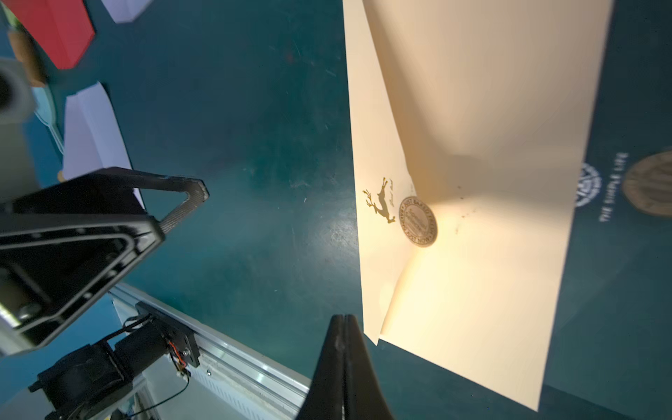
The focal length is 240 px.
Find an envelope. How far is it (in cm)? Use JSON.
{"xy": [472, 79], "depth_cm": 11.3}
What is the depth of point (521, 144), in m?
0.111
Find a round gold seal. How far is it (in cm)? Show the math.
Position in the image: (416, 216)
Opposite edges: (406, 198), (429, 245)
Apparent size = √((429 − 406)² + (245 − 198)²) = 52 px
Physical size ≈ 3.1 cm
Depth = focal length × physical size / apparent size = 240 × 3.1 / 52 = 14.3 cm
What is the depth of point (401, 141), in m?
0.138
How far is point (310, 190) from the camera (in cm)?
18.2
